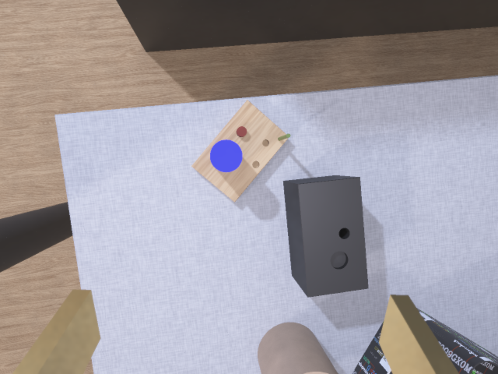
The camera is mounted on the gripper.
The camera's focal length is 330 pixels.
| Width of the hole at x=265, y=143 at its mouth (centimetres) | 0.8 |
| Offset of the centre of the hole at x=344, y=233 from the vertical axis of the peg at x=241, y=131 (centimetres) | 15.2 |
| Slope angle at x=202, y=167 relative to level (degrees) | 0 |
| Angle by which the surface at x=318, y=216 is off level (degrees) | 0 |
